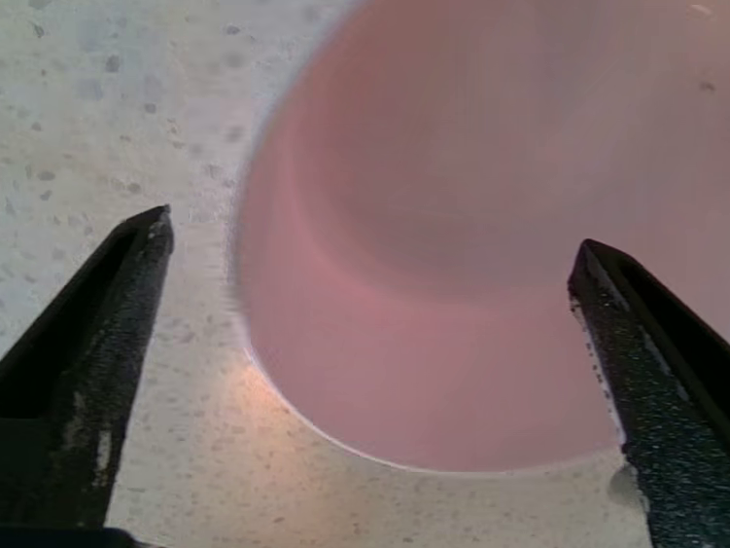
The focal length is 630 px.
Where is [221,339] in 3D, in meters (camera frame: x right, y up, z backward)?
(-0.039, -0.018, -0.170)

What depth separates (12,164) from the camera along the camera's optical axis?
12.8 centimetres

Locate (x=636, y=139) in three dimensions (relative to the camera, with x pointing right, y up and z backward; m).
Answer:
(0.065, 0.032, -0.158)

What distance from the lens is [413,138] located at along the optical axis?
14.9 centimetres

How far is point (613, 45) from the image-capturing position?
14.8cm

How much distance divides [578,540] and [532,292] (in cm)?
16.5

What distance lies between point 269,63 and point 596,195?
0.287 feet

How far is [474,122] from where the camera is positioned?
15.0 cm

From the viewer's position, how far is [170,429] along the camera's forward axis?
18.6cm

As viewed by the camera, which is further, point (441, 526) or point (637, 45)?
point (441, 526)

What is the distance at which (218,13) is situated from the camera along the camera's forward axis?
12.0 centimetres

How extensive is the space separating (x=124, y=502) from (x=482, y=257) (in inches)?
5.50

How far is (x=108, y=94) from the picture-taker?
0.408 ft

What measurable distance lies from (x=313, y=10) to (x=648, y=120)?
85mm

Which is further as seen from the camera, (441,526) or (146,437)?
(441,526)

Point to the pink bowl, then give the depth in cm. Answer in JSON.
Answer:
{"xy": [566, 156], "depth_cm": 15.8}

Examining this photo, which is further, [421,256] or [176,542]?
[176,542]

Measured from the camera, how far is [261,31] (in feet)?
0.410
